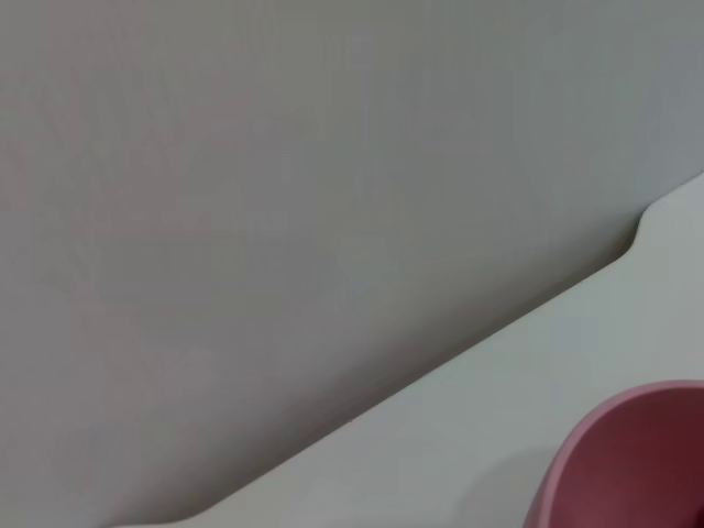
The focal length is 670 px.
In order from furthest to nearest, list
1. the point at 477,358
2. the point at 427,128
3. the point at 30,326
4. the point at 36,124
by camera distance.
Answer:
the point at 477,358
the point at 427,128
the point at 30,326
the point at 36,124

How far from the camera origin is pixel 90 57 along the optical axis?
22.3cm

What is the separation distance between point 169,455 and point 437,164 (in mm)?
208

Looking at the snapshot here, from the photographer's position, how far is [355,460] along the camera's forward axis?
369 mm

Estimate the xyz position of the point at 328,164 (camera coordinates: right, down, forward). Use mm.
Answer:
(-7, -46, 302)

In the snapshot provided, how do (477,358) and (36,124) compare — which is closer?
(36,124)

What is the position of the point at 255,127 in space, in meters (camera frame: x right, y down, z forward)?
(-0.036, -0.056, 0.270)

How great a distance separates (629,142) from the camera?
0.417m

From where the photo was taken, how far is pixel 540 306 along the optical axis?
0.425 m

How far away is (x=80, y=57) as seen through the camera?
22.2 cm

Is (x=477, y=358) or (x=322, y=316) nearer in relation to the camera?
(x=322, y=316)

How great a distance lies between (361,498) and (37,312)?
18.7 centimetres

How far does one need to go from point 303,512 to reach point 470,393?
115mm

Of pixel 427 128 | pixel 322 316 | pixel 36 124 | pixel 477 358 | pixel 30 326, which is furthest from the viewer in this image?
pixel 477 358

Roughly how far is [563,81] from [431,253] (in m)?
0.113

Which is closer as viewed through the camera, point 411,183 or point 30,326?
point 30,326

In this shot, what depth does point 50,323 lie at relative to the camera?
0.273 m

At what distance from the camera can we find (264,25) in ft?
0.814

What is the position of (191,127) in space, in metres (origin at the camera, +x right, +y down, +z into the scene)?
(-0.058, -0.053, 0.256)

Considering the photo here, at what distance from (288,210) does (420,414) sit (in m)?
0.151

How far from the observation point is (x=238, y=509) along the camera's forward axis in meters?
0.359

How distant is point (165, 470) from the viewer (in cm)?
36.3

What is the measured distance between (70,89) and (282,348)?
0.176 meters
